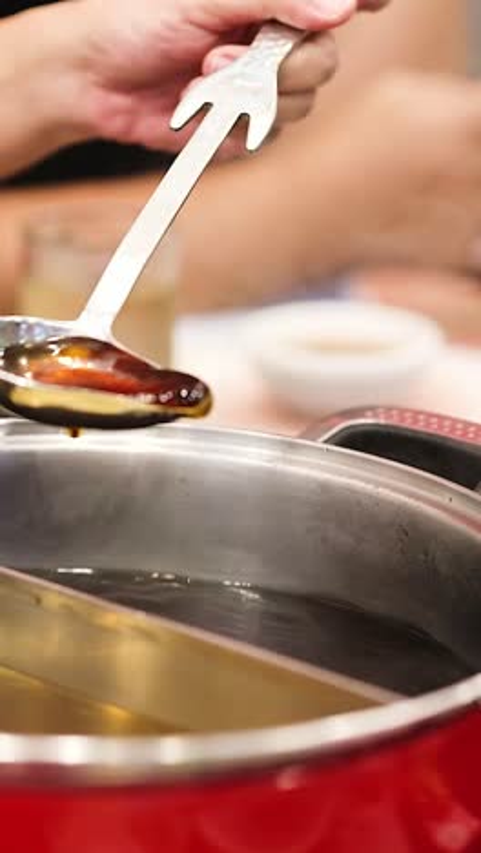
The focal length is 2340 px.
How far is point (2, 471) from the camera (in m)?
0.87
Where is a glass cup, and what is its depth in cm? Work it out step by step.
Location: (84, 263)
Opposite edges: (26, 228), (173, 323)
Apparent span = √((173 − 26)² + (323 − 228)²) = 175 px
Real span ≈ 9.6 cm
Distance from the camera = focal length × real span / apparent span = 2340 × 9.6 / 175 = 128.4 cm
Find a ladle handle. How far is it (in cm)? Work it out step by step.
Location: (192, 161)
Opposite edges: (82, 332), (283, 26)
Apparent span = √((283 − 82)² + (332 − 26)²) = 366 px
Real span ≈ 14.3 cm
Distance from the camera = focal length × real span / apparent span = 2340 × 14.3 / 366 = 91.4 cm
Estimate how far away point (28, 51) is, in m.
1.15
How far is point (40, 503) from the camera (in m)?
0.88
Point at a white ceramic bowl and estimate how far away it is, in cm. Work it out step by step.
Location: (341, 354)
Opposite edges: (250, 352), (438, 354)
Apparent span = √((438 − 250)² + (354 − 352)²) = 188 px
Real span ≈ 10.0 cm
Distance from the camera = focal length × real span / apparent span = 2340 × 10.0 / 188 = 124.5 cm
